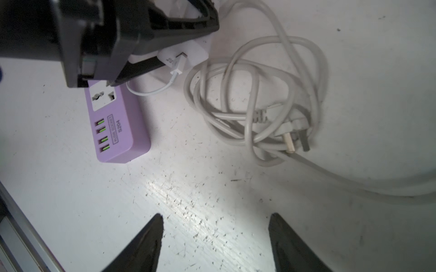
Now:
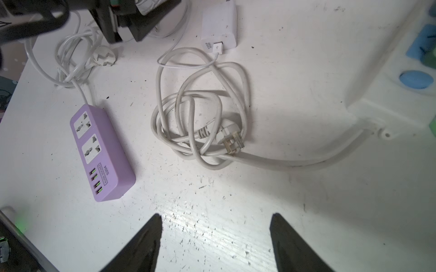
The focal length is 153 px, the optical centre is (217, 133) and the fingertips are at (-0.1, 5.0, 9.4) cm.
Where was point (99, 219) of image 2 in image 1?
[95, 181]
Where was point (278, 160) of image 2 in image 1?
[341, 176]
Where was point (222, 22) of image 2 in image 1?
out of view
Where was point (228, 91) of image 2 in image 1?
[302, 76]
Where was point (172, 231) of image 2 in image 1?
[186, 221]
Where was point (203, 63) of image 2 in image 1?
[271, 28]
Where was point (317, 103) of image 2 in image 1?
[408, 123]
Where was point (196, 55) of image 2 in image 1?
[265, 15]
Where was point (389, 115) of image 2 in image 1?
out of view
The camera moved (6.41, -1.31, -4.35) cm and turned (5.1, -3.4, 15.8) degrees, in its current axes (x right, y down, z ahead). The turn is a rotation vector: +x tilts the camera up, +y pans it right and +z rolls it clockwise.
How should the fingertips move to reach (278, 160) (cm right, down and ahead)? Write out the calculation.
Same point in image 1: (341, 176)
Lens distortion: small
With the camera's turn undone = (341, 176) rotated by (-5.1, 3.4, -15.8) degrees = (369, 154)
Disparity in x = 369 − 278 = 91 px
Pixels from centre = 369 − 217 = 152 px
Depth = (focal length × move right − pixels from centre × move ahead) / disparity = (153 × 6.41 − 152 × (-4.35)) / 91 = (980.73 − (-661.2)) / 91 = 1641.93 / 91 = 18.0 cm
Right of the camera ≈ 7.2 cm
Down from the camera ≈ 2.9 cm
From the fingertips = (right, down, depth) − fingertips = (7.2, 2.9, 18.0) − (-0.1, 5.0, 9.4) = (7.3, -2.1, 8.6) cm
Between the fingers? no
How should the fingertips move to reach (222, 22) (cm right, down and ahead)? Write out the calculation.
Same point in image 1: out of view, so can't triangulate
Estimated depth ≈ 21.4 cm
Right of the camera ≈ 0.7 cm
Down from the camera ≈ -14.6 cm
From the fingertips = (right, down, depth) − fingertips = (0.7, -14.6, 21.4) − (-0.1, 5.0, 9.4) = (0.8, -19.6, 12.0) cm
Between the fingers? no
